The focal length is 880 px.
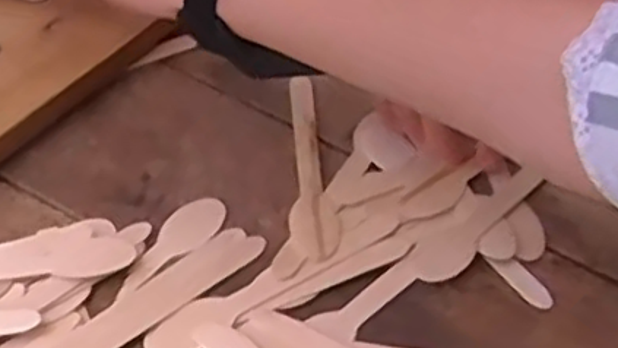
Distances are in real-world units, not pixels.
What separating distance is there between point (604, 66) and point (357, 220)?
22.3 cm

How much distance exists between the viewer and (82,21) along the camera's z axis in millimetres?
598

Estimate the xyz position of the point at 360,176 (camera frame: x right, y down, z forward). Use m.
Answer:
(0.031, 0.001, 0.543)

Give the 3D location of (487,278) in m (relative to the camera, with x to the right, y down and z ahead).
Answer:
(0.101, 0.059, 0.501)

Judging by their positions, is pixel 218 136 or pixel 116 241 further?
pixel 218 136

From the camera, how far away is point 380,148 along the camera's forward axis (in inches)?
22.10

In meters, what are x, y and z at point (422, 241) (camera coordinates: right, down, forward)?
(0.065, 0.039, 0.506)

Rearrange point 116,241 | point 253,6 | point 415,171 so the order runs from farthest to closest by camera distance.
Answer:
point 415,171, point 116,241, point 253,6

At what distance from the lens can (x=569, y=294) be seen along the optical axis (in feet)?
1.653

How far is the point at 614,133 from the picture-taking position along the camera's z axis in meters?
0.307

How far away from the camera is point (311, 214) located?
1.690 ft

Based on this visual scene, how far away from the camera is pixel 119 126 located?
1.842 feet

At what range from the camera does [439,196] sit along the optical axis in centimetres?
53.1

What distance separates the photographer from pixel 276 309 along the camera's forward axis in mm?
473

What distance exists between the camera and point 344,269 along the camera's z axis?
492mm

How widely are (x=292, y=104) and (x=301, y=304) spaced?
16.1cm

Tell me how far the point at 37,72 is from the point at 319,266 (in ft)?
0.746

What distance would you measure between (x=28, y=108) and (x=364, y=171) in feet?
0.698

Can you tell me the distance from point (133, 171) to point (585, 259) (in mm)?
274

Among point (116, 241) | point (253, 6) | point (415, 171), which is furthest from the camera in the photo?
point (415, 171)

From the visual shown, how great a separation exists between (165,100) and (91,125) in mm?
53

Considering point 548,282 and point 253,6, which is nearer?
point 253,6

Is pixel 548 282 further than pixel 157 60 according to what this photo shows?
No
